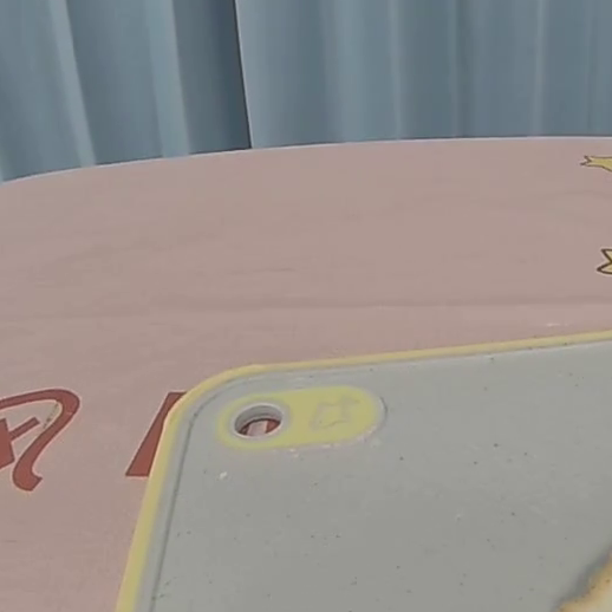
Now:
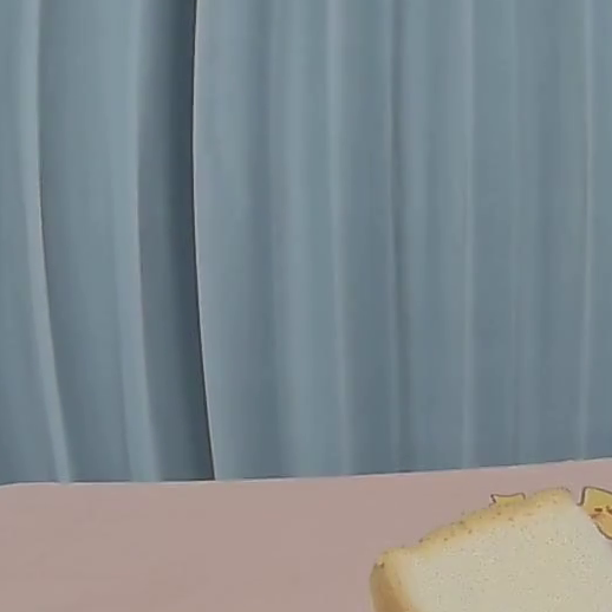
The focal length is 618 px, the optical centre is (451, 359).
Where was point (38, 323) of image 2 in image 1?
[62, 51]
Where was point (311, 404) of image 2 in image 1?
[363, 122]
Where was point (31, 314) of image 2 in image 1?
[54, 44]
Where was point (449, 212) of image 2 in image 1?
out of view
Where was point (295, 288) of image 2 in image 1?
out of view
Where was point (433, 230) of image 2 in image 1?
out of view
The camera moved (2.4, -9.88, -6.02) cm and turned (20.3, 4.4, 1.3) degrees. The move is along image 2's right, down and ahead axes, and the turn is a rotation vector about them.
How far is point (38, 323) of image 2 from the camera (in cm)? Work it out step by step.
Match in image 1: (62, 51)
Lens distortion: too large to triangulate
Depth: about 88.8 cm
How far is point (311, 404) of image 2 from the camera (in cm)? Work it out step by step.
Match in image 1: (363, 122)
Lens distortion: too large to triangulate
Depth: about 99.8 cm
